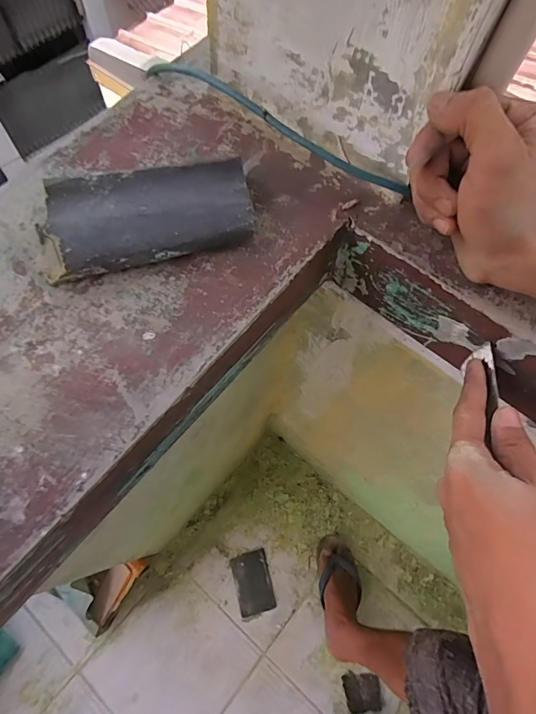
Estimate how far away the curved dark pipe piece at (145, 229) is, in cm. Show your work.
Edges: (38, 233), (249, 191)
Real size: about 14.8 cm
Size in pixels = sqrt((249 - 38)^2 + (233 - 191)^2) = 215 px
Focal length: about 410 px
Depth = focal length * real size / size in pixels = 410 * 14.8 / 215 = 28.2 cm
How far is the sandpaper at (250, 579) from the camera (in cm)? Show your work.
Edges: (245, 552), (260, 615)
Real size: about 16.3 cm
Size in pixels = sqrt((260 - 245)^2 + (615 - 552)^2) = 65 px
Depth = focal length * real size / size in pixels = 410 * 16.3 / 65 = 102.8 cm
